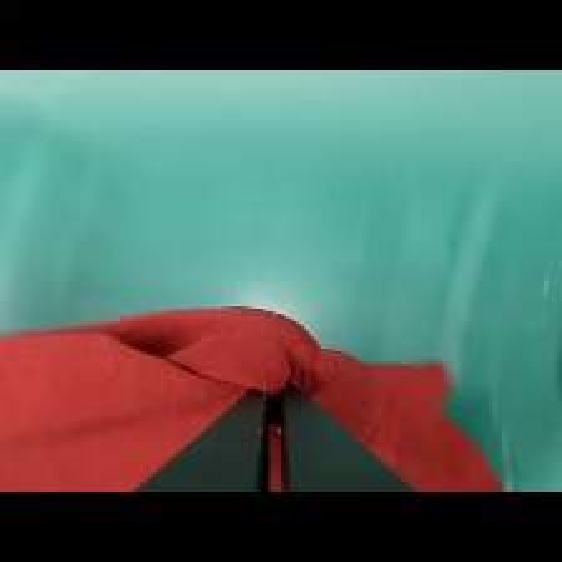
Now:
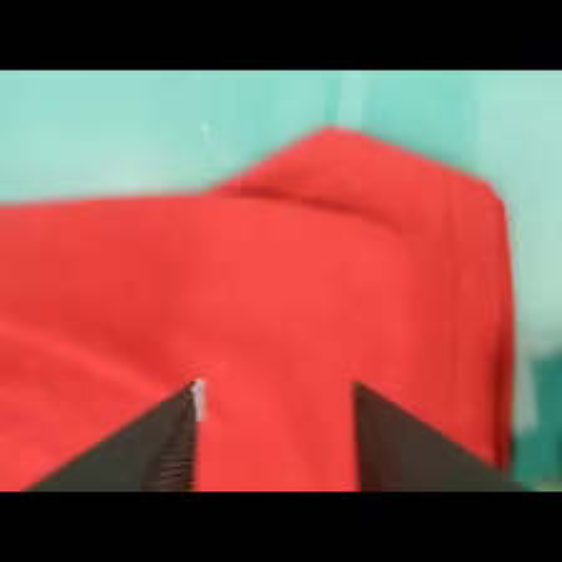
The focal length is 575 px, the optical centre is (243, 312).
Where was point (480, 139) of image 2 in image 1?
out of view
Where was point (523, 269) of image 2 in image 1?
out of view
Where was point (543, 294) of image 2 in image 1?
out of view
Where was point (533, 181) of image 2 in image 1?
out of view
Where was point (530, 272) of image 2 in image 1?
out of view
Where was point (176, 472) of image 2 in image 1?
on the gripper
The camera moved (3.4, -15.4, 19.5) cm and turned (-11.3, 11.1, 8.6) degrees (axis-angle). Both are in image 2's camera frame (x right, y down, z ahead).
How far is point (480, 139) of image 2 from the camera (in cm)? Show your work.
Same point in image 1: out of view, so can't triangulate
Depth ≈ 30.8 cm
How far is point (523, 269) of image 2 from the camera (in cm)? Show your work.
Same point in image 1: out of view, so can't triangulate
Depth ≈ 31.0 cm
